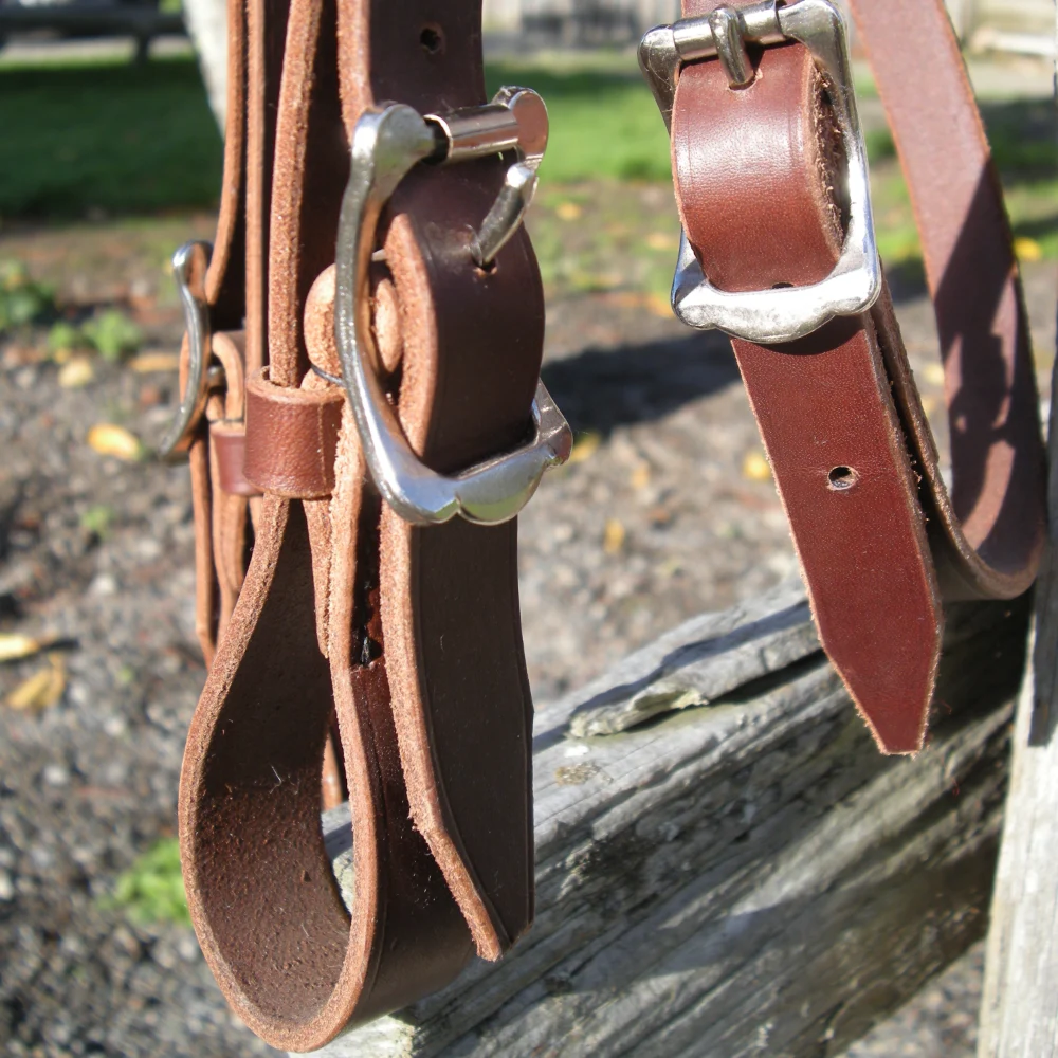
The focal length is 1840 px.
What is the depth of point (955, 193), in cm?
33.7
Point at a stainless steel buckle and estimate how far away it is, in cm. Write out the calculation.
Position in the image: (353, 329)
Edge pixels: (433, 116), (442, 520)
Size in pixels = √((442 - 433)² + (520 - 116)²) = 404 px
True size ≈ 4.7 cm
Distance from the camera = focal length · true size / size in pixels = 1840 · 4.7 / 404 = 21.4 cm
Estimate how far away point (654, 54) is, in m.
0.25
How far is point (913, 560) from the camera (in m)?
0.27
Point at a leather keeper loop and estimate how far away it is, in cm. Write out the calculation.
Position in the image: (291, 438)
Edge pixels: (266, 367), (301, 498)
Size in pixels = √((301 - 266)² + (498 - 367)²) = 136 px
True size ≈ 1.7 cm
Distance from the camera = focal length · true size / size in pixels = 1840 · 1.7 / 136 = 23.0 cm
